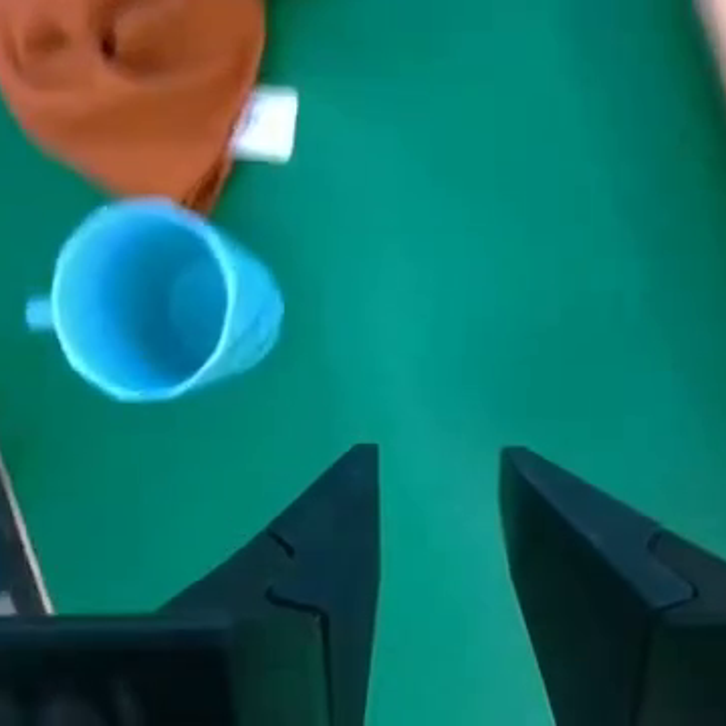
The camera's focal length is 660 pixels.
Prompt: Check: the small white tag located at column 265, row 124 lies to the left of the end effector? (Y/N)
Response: Y

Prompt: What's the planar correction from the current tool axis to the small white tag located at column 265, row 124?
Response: It's 3.5 inches left and 2.1 inches up in the gripper's frame.

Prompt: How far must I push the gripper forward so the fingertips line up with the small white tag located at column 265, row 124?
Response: 12.5 inches more.

